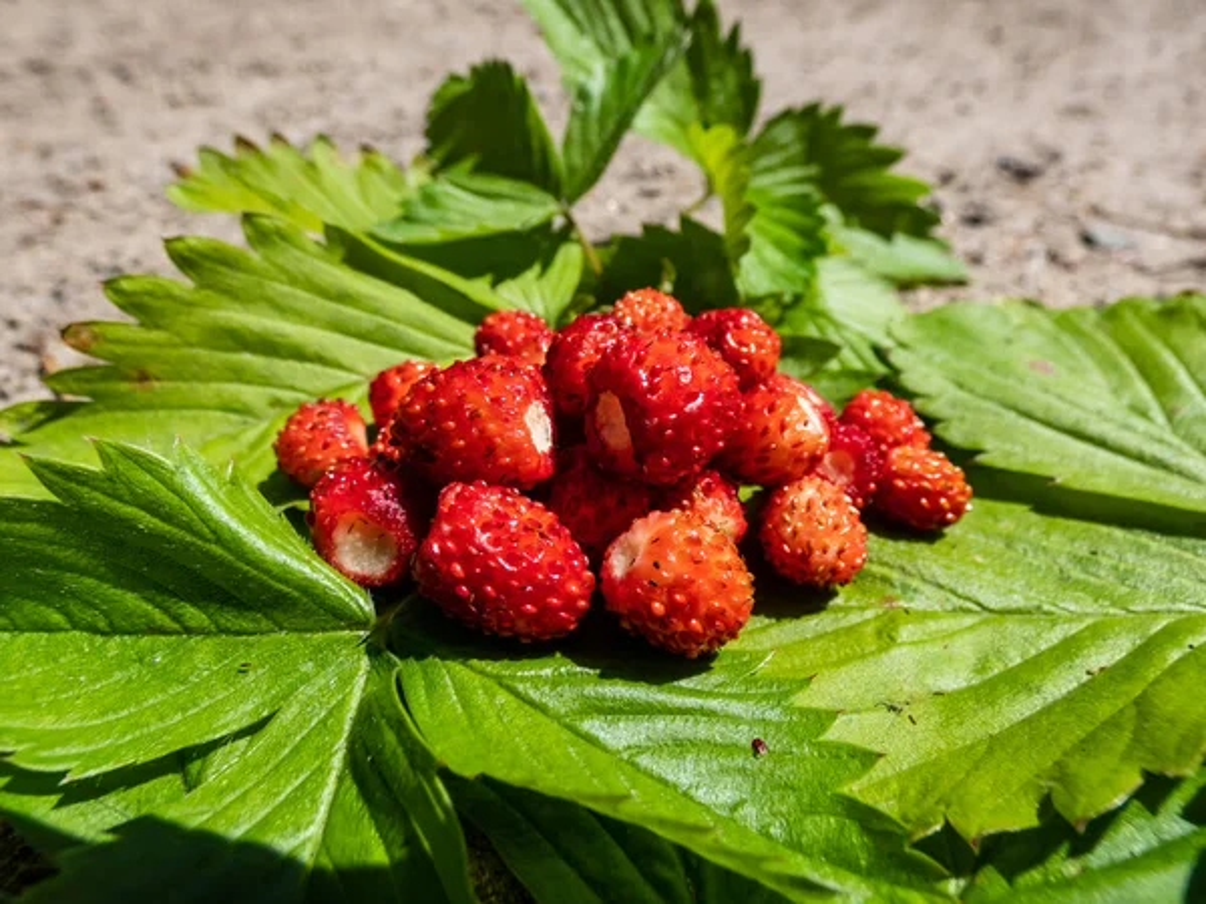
Question: The light green leaf @ (x=294, y=185) — depth? Report lengths in centimeters. Return JSON.
Answer: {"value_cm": 22.6}

Question: The pile of wild strawberries — depth? Report lengths in centimeters. Return JSON.
Answer: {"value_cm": 16.4}

Question: The red strawberry @ (x=503, y=565) — depth? Report lengths in centimeters. Return JSON.
Answer: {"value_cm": 15.3}

Question: Judging by the image, how wide do you think the red strawberry @ (x=503, y=565) is? Report lengths in centimeters. Return JSON.
Answer: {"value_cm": 1.3}

